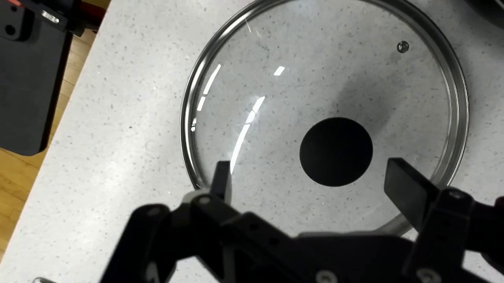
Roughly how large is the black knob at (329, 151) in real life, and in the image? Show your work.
Physical size ≈ 5.8 cm
Edges: (299, 151), (373, 151)
Size in the image = 373 - 299 = 74 px
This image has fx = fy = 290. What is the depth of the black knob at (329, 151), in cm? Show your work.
Distance from the camera = focal length × physical size / size in the image = 290 × 5.8 / 74 = 22.7 cm
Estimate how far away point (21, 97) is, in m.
0.376
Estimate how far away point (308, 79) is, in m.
0.280
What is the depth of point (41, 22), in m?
0.352
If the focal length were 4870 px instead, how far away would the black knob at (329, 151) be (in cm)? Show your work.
Distance from the camera = focal length × physical size / size in the image = 4870 × 5.8 / 74 = 381.7 cm
